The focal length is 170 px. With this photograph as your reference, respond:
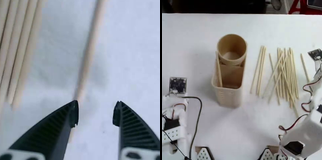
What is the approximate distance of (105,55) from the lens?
146 mm

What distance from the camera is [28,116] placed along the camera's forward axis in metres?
0.17

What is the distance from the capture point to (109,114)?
0.17 metres

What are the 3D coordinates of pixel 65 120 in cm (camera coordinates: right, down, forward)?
(-0.9, 2.6, 10.9)

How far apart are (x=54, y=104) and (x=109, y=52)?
72 mm

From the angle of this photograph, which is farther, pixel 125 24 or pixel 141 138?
pixel 125 24

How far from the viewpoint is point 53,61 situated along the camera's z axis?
146 millimetres

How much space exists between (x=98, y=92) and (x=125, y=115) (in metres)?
0.06

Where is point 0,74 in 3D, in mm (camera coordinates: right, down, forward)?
(-65, -5, 139)

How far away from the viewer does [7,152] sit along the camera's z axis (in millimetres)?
78

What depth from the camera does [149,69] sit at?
0.15 meters

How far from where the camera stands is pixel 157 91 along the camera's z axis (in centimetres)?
16.4

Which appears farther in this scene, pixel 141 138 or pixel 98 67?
pixel 98 67

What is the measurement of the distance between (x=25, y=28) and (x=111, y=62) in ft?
0.25

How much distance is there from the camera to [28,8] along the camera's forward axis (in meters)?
0.12

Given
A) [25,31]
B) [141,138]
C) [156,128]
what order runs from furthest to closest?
1. [156,128]
2. [25,31]
3. [141,138]

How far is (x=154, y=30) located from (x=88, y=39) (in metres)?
0.06

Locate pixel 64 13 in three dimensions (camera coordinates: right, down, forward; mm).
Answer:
(-12, -52, 130)

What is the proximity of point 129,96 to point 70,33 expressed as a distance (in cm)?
8.3

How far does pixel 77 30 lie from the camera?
0.447ft

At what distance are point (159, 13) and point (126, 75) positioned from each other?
57 mm

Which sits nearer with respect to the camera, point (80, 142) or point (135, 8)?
point (135, 8)

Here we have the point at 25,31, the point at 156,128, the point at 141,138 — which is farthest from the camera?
the point at 156,128
